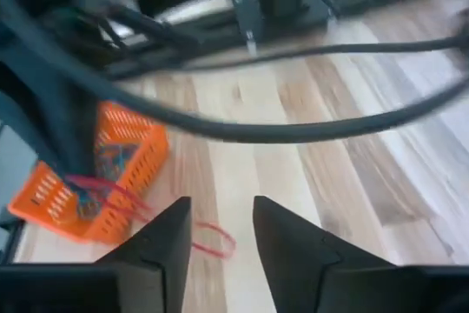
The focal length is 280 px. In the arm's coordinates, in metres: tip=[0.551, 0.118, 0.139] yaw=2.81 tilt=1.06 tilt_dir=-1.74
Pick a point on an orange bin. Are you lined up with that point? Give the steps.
Orange bin: at (43, 203)
Where the gripper would land if lowered vertically: (260, 295)
Gap right in the picture ≈ -0.215 m
Gap up in the picture ≈ 0.095 m
Picture right, in the arm's axes = (cos(yaw), sin(yaw)) = (cos(2.81), sin(2.81)) = (-0.946, 0.326)
Picture up, in the arm's axes = (-sin(yaw), cos(yaw)) = (-0.326, -0.946)
Move = gap right * picture right + gap up * picture up = -0.215 * (-0.946, 0.326) + 0.095 * (-0.326, -0.946) = (0.172, -0.160) m
Goal = tip + move = (0.551, 0.118) + (0.172, -0.160) = (0.723, -0.042) m
Distance to move = sqrt(0.172^2 + (-0.160)^2) = 0.235 m
Lined up (within 0.02 m)? 0.235 >= 0.02, so no
